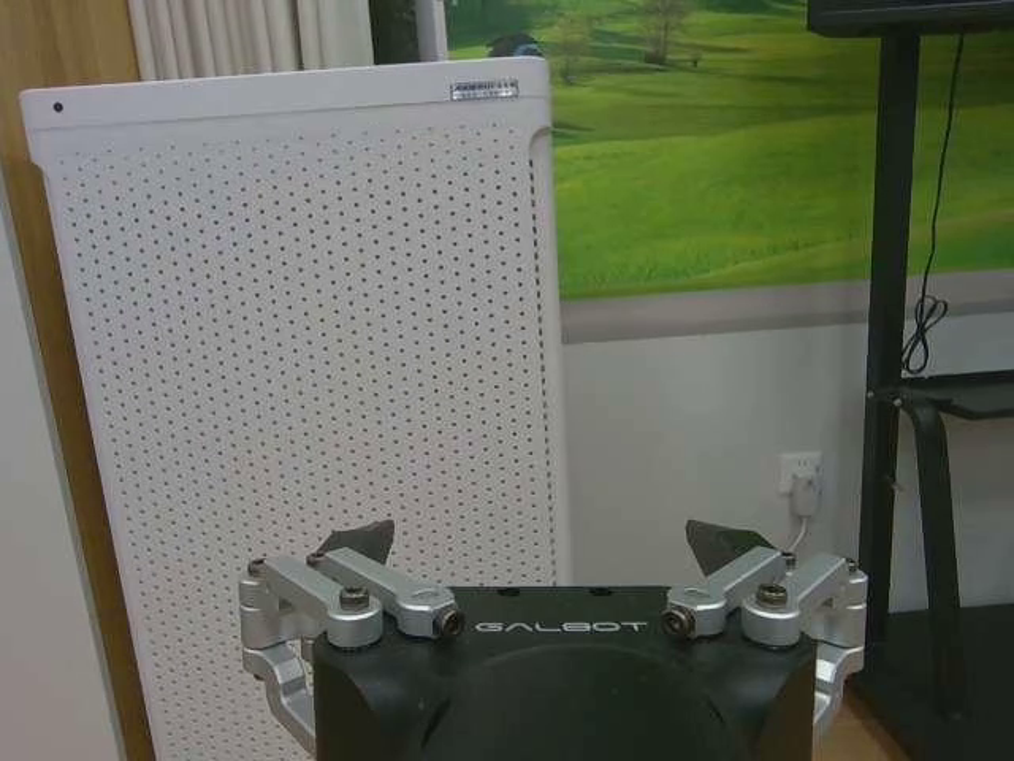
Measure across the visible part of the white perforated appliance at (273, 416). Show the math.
Real size ≈ 53.3 cm
Edges: (93, 429), (560, 398)
Size in pixels = √((560 - 93)² + (429 - 398)²) = 468 px
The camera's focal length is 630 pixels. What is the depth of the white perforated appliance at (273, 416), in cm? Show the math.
Depth = focal length · real size / size in pixels = 630 · 53.3 / 468 = 71.8 cm
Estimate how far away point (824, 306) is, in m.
1.208
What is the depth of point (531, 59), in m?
0.633
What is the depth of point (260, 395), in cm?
69.9
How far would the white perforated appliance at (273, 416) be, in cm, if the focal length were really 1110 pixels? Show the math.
Depth = focal length · real size / size in pixels = 1110 · 53.3 / 468 = 126.4 cm
